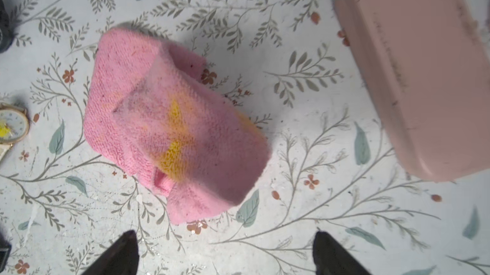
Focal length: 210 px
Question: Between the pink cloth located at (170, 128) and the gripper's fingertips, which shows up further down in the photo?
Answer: The gripper's fingertips are further down in the photo.

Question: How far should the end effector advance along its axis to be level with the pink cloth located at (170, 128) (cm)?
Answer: 5.9 centimetres ahead.

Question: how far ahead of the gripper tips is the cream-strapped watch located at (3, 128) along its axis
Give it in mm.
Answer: 109 millimetres forward.

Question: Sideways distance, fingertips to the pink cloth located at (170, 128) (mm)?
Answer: 39 millimetres left, approximately.

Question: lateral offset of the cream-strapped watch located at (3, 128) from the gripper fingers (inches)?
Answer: Something like 8.3 inches left.

